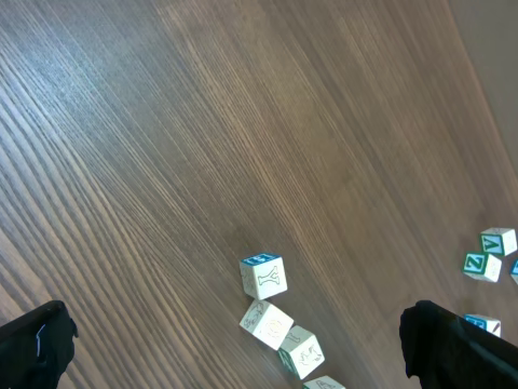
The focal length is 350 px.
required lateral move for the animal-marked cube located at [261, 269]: Right
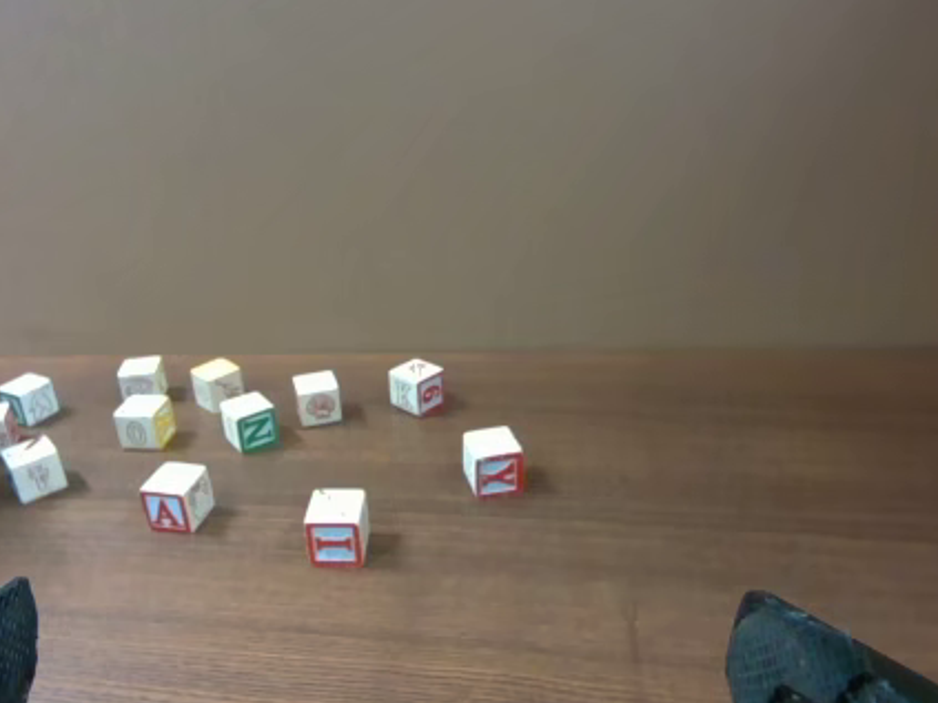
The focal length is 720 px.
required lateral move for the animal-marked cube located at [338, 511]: Left
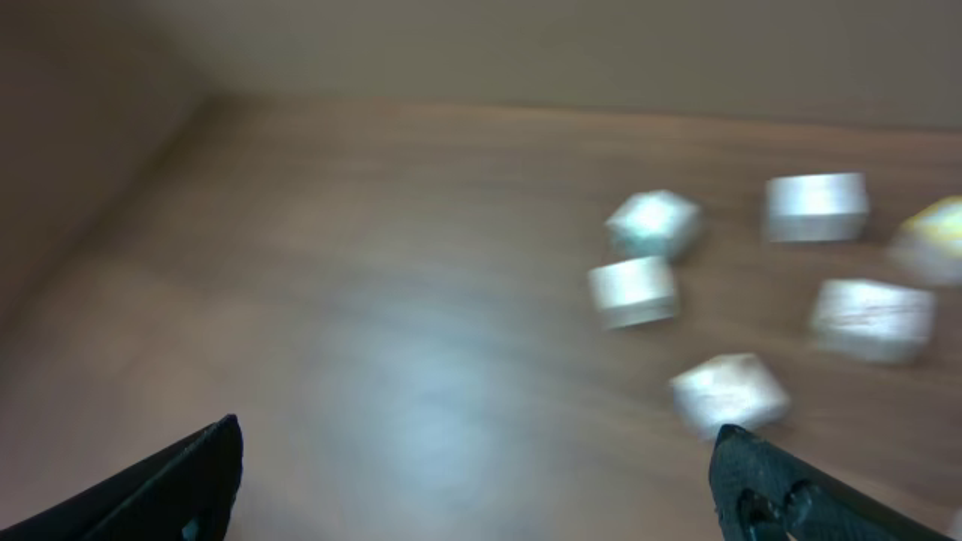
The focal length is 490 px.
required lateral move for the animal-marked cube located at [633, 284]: Right
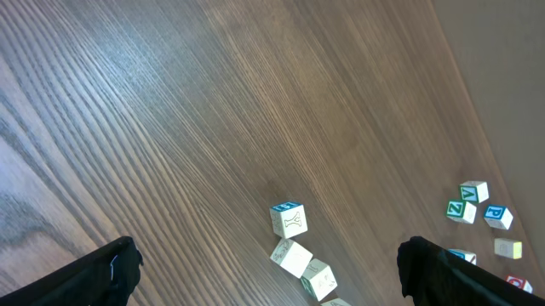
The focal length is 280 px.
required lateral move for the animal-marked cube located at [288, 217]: Right
